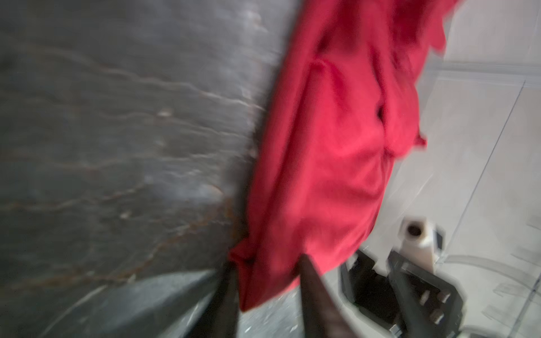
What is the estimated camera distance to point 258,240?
0.282 feet

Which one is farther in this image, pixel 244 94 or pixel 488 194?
pixel 488 194

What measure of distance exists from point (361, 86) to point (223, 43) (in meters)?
0.063

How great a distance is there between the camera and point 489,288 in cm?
48.4

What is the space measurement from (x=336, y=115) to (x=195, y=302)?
0.326 feet

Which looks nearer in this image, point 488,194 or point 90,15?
point 90,15

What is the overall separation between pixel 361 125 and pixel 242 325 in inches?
5.31

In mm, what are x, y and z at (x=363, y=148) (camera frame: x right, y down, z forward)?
(55, -8, 111)

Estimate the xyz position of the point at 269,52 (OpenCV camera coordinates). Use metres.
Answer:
(0.000, -0.036, 0.066)

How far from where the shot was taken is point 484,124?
0.515 metres

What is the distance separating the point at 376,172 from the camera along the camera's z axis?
0.433 ft

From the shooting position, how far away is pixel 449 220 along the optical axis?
54.1 centimetres

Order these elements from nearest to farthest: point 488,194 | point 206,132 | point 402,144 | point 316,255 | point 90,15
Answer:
1. point 90,15
2. point 206,132
3. point 316,255
4. point 402,144
5. point 488,194

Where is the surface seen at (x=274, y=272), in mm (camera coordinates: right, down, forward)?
(2, 46, 84)

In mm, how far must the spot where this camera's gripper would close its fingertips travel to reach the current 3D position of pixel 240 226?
27

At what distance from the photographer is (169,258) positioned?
0.211ft

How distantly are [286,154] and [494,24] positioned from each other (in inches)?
25.46

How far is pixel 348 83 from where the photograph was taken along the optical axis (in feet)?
0.265

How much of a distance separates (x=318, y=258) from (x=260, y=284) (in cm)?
3.9

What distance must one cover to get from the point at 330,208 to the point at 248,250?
51 mm

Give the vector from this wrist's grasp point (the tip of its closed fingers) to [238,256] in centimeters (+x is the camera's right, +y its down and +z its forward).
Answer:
(-1.4, -1.0, -0.7)

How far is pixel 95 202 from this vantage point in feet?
0.144

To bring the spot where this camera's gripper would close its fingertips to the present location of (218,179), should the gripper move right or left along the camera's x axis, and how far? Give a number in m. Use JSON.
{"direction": "left", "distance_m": 0.018}

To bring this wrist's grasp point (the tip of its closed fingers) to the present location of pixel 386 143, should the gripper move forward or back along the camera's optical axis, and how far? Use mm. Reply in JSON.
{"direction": "forward", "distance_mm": 42}

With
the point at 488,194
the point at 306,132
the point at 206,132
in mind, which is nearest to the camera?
the point at 206,132

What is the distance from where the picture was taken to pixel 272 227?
0.083m
